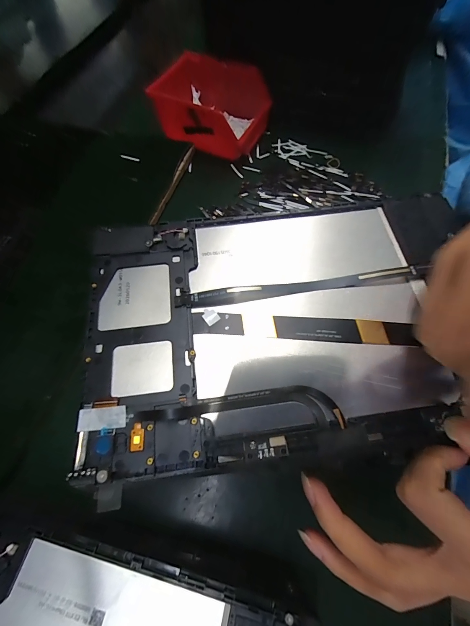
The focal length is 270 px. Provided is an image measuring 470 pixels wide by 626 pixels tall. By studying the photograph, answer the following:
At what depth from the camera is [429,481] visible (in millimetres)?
119

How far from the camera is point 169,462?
0.418 feet

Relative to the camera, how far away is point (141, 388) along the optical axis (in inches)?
5.61

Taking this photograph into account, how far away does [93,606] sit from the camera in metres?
0.163

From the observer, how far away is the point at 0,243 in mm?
308

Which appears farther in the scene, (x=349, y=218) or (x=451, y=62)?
(x=451, y=62)

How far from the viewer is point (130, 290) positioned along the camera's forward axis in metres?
0.167

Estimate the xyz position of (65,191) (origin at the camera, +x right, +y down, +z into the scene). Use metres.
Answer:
(-0.264, -0.188, 0.426)

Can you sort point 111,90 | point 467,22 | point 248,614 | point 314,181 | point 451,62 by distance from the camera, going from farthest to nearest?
point 111,90, point 451,62, point 467,22, point 314,181, point 248,614

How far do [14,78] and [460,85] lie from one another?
67.32 inches

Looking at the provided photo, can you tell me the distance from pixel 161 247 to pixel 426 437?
7.02 inches

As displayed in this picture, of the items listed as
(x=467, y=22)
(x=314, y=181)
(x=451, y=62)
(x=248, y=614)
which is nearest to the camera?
(x=248, y=614)

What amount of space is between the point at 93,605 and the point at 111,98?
214.0 centimetres

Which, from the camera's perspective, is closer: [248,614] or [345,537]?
[345,537]

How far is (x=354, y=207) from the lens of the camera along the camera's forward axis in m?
0.191

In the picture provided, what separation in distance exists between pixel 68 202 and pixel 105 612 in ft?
1.552

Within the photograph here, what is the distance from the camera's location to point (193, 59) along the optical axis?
39.9cm

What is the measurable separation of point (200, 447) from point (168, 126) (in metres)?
0.434

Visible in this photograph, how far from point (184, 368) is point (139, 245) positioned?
86mm

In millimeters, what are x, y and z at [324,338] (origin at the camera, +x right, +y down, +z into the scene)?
(50, 14, 152)

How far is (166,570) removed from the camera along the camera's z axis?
0.558 feet

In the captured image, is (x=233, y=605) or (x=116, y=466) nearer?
(x=116, y=466)

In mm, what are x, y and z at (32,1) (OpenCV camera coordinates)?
(-880, -1358, 1195)
